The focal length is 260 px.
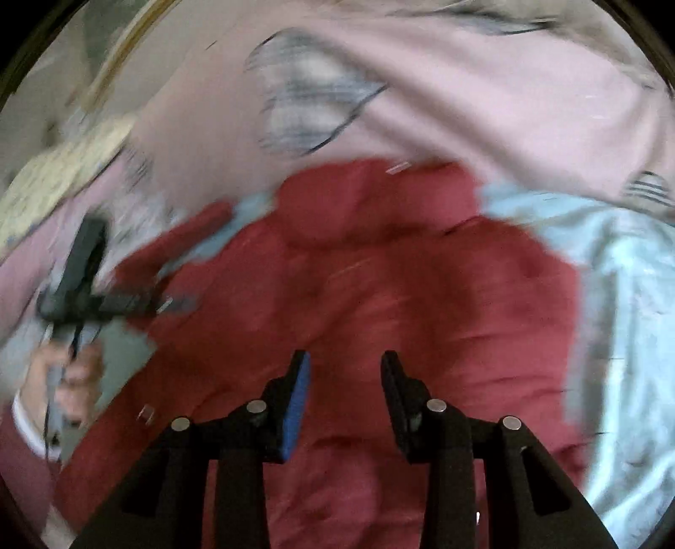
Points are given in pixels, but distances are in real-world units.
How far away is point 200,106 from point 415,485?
0.57 m

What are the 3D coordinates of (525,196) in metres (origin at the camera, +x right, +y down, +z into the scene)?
(0.238, -0.121, 0.260)

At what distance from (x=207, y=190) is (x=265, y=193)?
174 mm

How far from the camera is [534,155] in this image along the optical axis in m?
0.23

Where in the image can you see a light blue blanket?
(624,295)

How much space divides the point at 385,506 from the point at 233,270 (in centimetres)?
29.1

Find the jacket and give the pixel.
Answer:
(379, 295)

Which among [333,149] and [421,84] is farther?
[333,149]

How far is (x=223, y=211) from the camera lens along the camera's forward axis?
0.40 metres

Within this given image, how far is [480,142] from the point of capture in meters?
0.25

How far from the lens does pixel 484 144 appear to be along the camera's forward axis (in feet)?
0.82

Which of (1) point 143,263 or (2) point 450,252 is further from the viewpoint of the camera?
(1) point 143,263

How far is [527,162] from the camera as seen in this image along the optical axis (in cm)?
23.8

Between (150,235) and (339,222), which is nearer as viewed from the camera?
(339,222)

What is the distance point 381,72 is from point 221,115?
26.6 centimetres

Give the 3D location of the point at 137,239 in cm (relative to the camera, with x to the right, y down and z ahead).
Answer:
(-49.4, -12.1, 47.7)

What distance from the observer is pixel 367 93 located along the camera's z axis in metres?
0.26

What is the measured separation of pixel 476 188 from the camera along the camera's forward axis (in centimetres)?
23.5

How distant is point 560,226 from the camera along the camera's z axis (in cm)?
22.4
